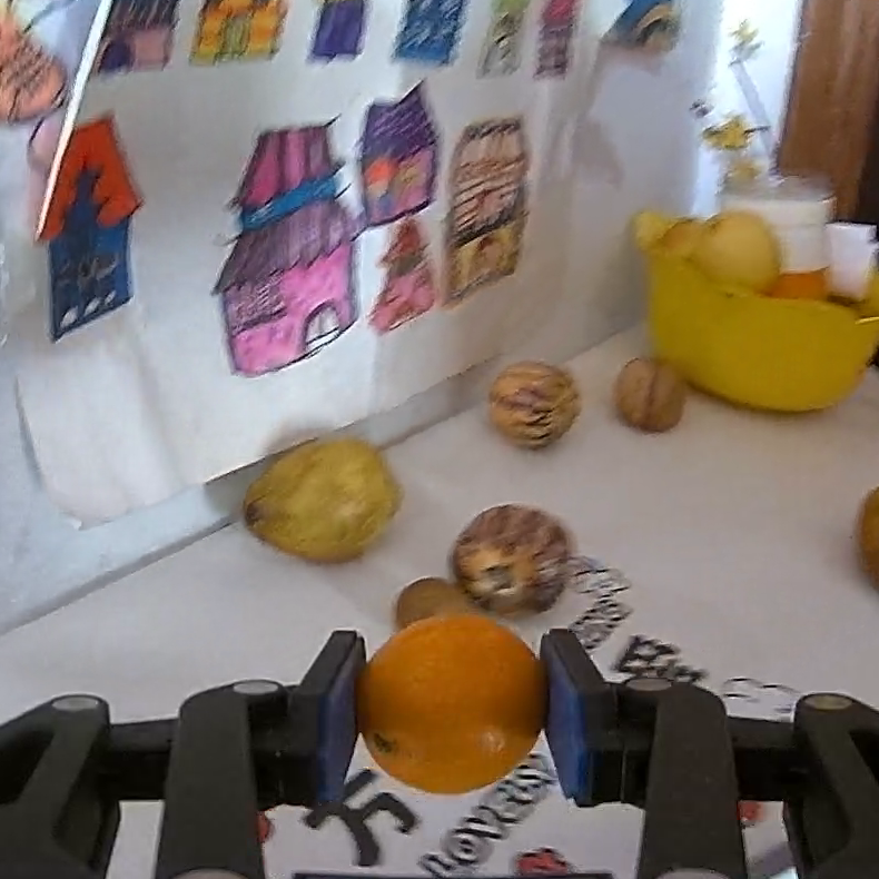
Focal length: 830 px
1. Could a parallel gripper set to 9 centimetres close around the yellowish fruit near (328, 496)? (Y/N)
Y
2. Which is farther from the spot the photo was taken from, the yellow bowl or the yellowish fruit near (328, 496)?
the yellow bowl
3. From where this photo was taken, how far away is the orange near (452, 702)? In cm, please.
12.9 centimetres
